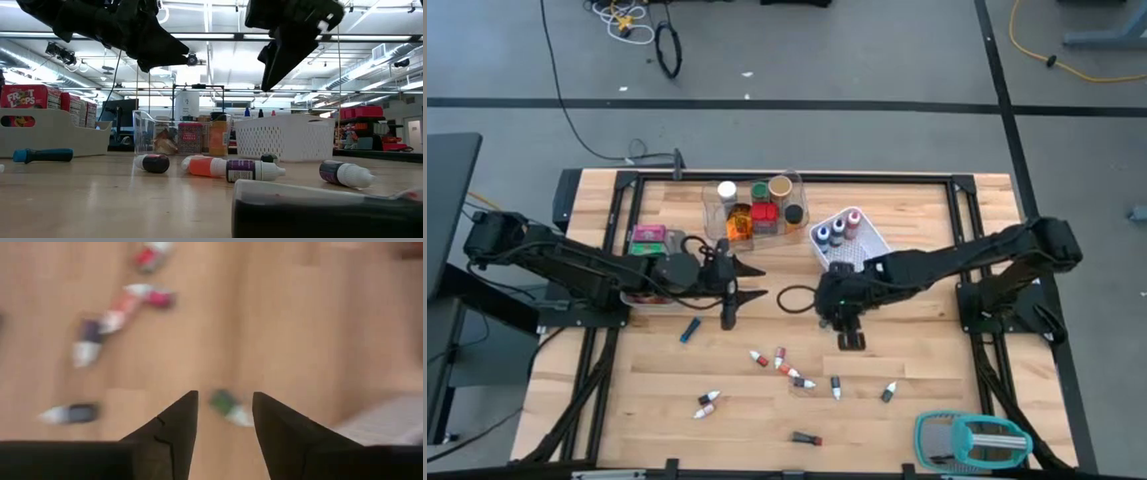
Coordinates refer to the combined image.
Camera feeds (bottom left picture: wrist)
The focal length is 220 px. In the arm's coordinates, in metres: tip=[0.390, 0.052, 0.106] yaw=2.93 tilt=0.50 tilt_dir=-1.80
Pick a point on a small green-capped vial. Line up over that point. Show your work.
Small green-capped vial: pixel (230, 407)
Where the gripper would land: (219, 396)
Error right in the image ≈ 0.012 m
Error up in the image ≈ -0.011 m
Image right, in the arm's axes = (cos(yaw), sin(yaw)) = (cos(2.93), sin(2.93)) = (-0.978, 0.210)
Image up, in the arm's axes = (-sin(yaw), cos(yaw)) = (-0.210, -0.978)
Move = error right × image right + error up × image up = 0.012 × (-0.978, 0.210) + (-0.011) × (-0.210, -0.978) = (-0.009, 0.013) m
Target = tip + move = (0.390, 0.052) + (-0.009, 0.013) = (0.381, 0.065) m
Distance to move = √((-0.009)² + 0.013²) = 0.016 m
Lined up before the move (within 0.02 m)? 0.016 < 0.02, so yes
